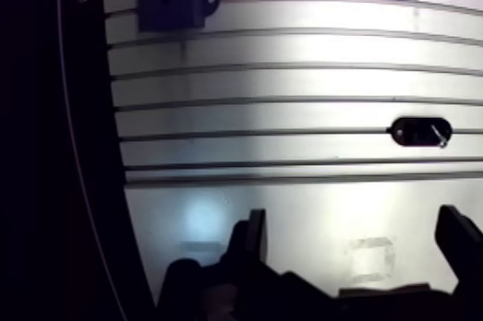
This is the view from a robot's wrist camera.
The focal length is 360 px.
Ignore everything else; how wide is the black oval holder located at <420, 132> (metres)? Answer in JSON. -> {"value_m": 0.05}
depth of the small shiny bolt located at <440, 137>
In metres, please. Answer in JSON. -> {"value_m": 0.51}
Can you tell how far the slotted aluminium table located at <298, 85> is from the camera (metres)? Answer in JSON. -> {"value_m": 0.50}
